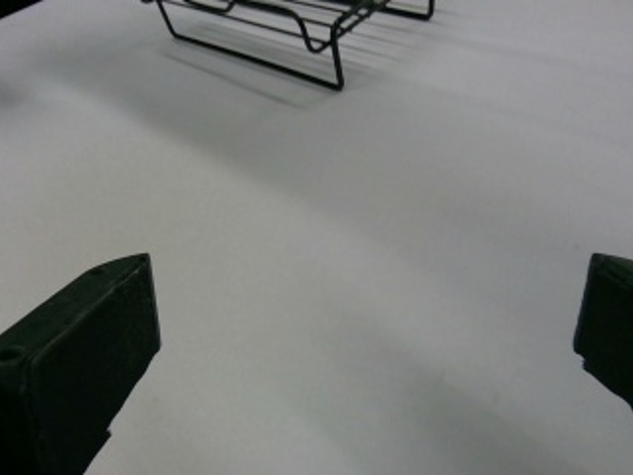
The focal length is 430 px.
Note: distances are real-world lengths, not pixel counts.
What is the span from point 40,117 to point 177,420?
28.1 centimetres

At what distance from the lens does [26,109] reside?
1.120 feet

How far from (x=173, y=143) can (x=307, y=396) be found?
0.619 feet

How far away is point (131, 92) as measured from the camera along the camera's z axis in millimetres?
328

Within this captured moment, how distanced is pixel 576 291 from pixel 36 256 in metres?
0.255

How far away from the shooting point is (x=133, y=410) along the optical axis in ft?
0.529

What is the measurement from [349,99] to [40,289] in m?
0.201

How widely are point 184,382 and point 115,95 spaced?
0.254 metres

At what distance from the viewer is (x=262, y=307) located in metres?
0.182

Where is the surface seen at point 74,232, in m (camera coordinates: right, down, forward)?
(-0.131, -0.003, 0.235)

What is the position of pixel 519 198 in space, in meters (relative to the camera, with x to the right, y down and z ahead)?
(0.093, -0.018, 0.195)

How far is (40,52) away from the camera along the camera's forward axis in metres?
0.416

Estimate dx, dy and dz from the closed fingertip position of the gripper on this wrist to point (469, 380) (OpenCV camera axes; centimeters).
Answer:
(4.2, 4.3, 3.4)

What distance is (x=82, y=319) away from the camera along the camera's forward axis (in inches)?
2.64

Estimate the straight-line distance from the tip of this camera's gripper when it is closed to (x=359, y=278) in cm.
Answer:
7.1

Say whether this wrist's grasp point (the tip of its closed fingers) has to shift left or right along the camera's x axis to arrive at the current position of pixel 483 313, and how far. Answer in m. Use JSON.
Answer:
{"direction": "right", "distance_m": 0.052}

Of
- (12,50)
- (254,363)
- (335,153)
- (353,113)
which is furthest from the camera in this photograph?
(12,50)

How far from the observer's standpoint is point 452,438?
136mm

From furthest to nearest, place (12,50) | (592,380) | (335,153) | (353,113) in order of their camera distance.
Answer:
(12,50) → (353,113) → (335,153) → (592,380)

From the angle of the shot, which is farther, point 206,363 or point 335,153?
point 335,153

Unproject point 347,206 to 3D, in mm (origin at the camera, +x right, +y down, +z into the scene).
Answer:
(15, -15, 211)

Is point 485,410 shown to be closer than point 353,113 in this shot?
Yes

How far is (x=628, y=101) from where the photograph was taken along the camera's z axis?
0.224 metres

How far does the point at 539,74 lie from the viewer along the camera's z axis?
0.253 m

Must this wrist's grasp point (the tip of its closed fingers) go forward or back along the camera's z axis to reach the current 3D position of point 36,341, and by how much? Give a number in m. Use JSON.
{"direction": "back", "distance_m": 0.051}

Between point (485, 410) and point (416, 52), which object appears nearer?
point (485, 410)

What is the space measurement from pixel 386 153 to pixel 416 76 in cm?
7.8
